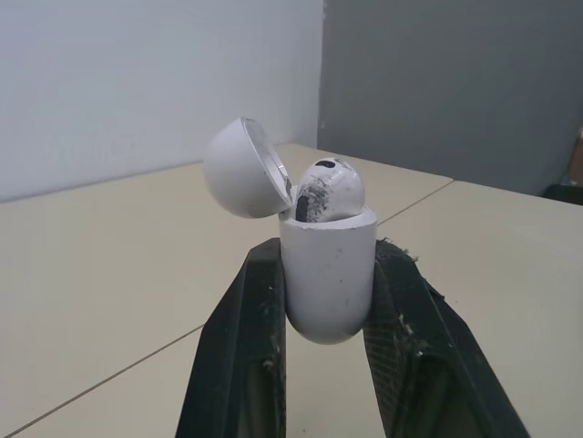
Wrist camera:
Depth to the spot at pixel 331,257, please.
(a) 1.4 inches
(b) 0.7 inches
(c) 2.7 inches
(c) 2.7 inches
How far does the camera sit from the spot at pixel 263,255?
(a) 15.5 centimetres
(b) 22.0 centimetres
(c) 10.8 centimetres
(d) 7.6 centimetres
(d) 7.6 centimetres
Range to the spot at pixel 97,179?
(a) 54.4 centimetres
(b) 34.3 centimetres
(a) 54.4 centimetres
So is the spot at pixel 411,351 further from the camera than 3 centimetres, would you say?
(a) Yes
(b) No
(a) Yes
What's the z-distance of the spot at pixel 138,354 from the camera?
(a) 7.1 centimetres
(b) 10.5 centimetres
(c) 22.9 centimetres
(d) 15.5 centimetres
(c) 22.9 centimetres
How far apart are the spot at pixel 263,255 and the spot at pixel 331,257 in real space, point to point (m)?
0.015 metres
